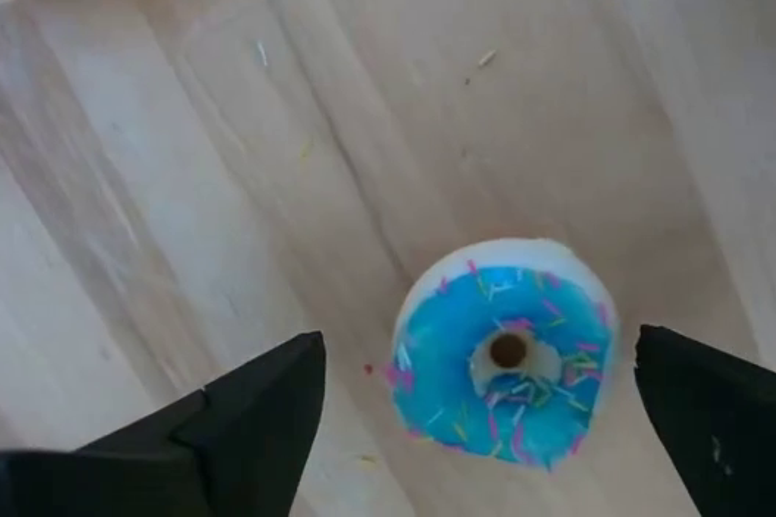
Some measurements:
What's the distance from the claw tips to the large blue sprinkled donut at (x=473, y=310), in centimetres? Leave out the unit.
1.7
